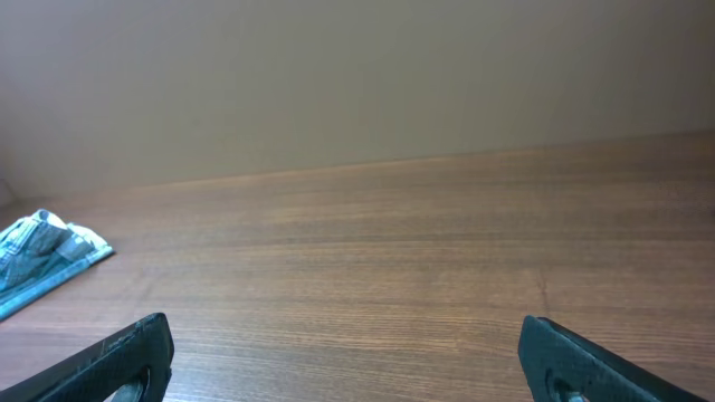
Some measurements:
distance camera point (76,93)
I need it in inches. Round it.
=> 27
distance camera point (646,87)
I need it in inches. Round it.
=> 20
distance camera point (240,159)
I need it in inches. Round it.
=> 27
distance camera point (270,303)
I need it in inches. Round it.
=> 15
